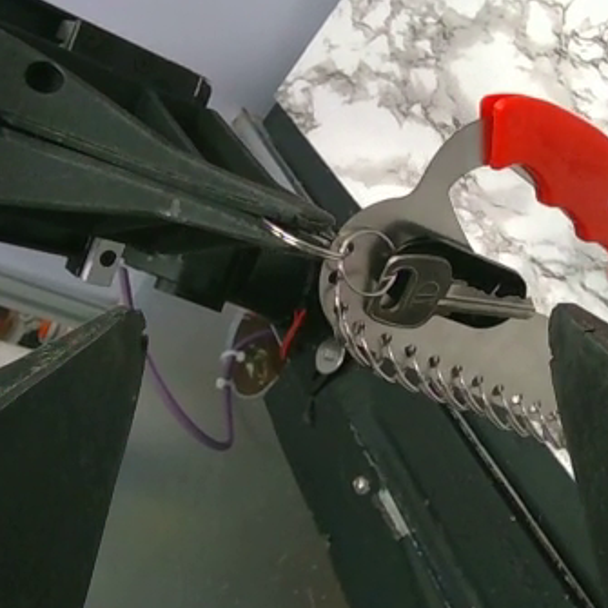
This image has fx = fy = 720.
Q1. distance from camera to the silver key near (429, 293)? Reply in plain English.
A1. Relative to the camera, the silver key near (429, 293) sits at a depth of 192mm.

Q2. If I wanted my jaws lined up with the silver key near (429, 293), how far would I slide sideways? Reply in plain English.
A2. Taken left-right from the claw, the silver key near (429, 293) is located 22mm right.

